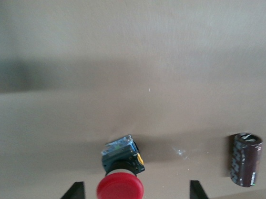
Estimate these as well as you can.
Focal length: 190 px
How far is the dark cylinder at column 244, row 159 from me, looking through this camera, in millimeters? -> That's 215 millimeters.
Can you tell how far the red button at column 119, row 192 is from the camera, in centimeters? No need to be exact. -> Somewhere near 15 centimeters.
